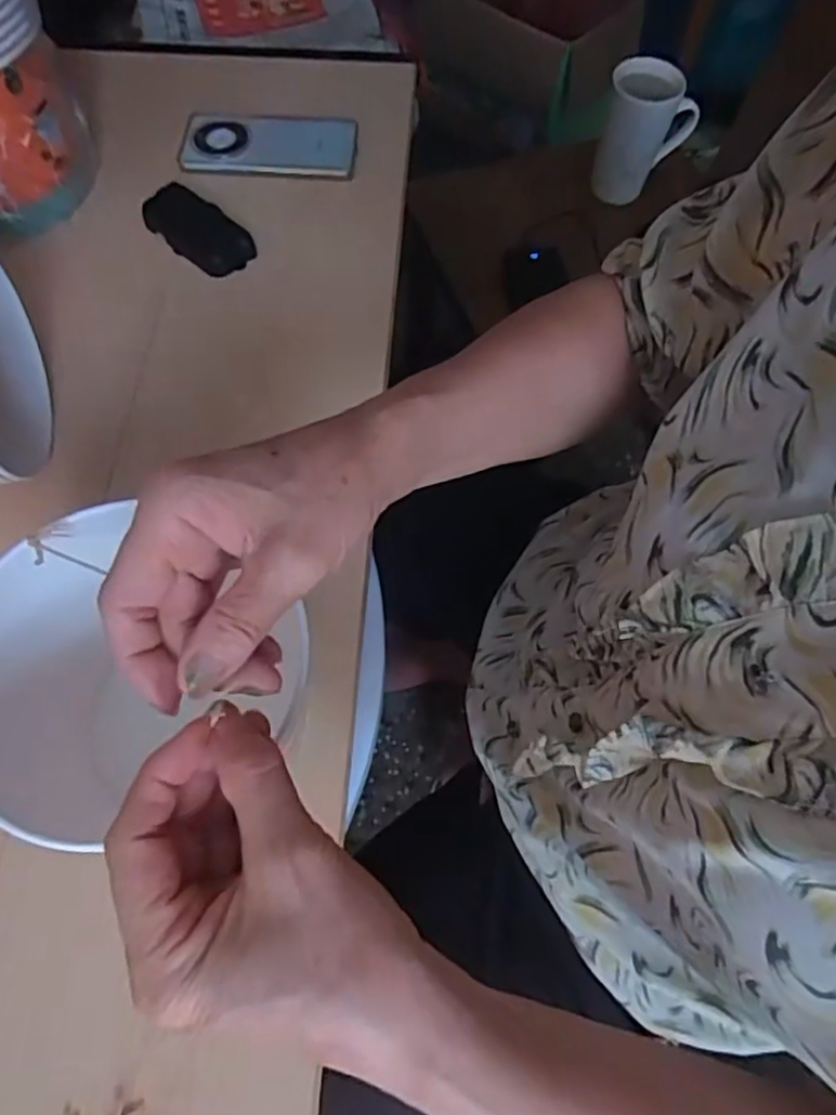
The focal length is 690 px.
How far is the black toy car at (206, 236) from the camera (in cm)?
60.8
